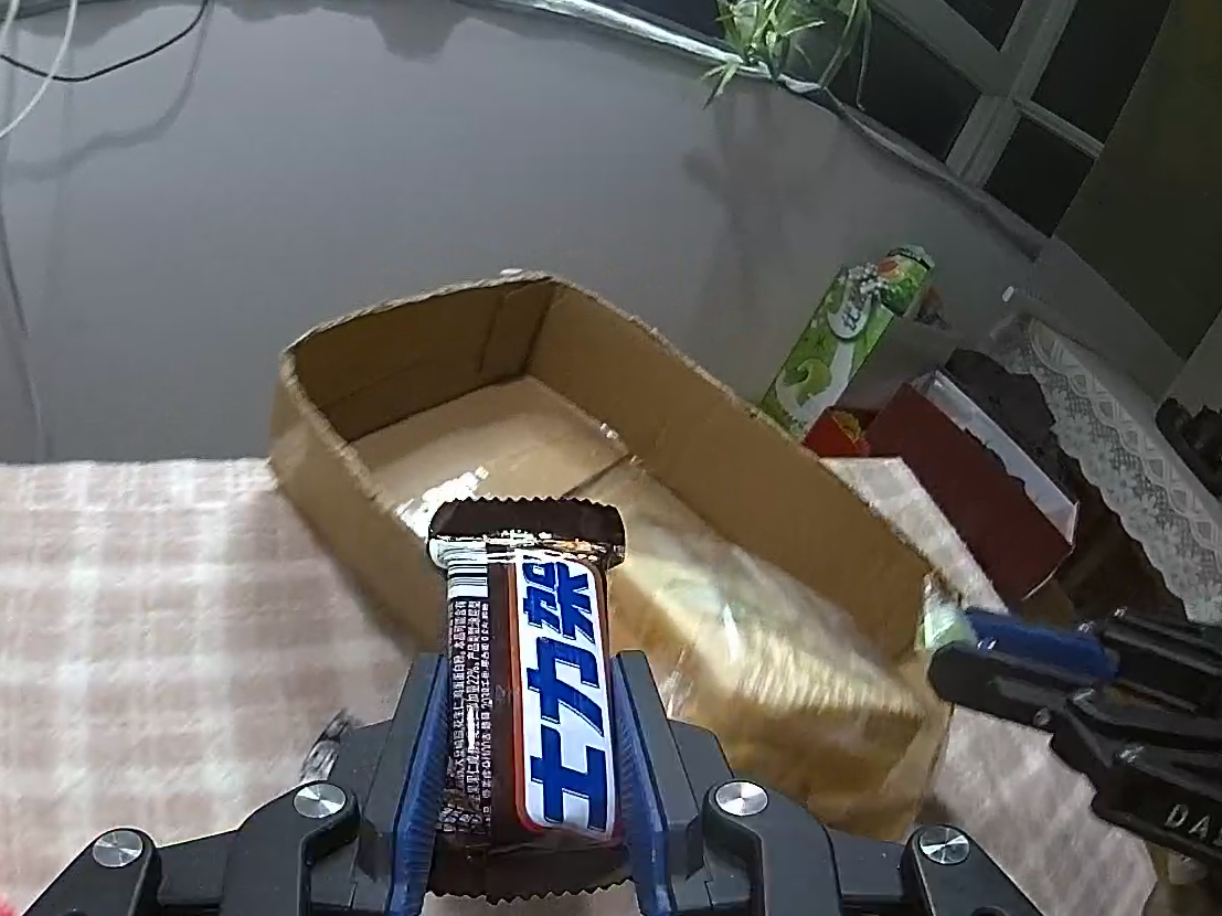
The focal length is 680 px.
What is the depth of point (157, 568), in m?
0.213
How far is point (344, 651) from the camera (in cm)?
21.8
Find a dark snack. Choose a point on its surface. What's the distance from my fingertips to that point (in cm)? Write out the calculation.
Where the fingertips would meet: at (529, 673), depth ≈ 13.1 cm
Dark snack: at (528, 821), depth ≈ 8.8 cm
Forward = object depth - fingertip depth = 8.8 - 13.1 = -4.3 cm
Right of the fingertips ≈ 0.0 cm
Down from the fingertips ≈ 1.1 cm
Total distance = sqrt(forward^2 + right^2 + down^2) = sqrt((-4.3)^2 + 0.0^2 + 1.1^2) = 4.4 cm
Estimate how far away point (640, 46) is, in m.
0.525
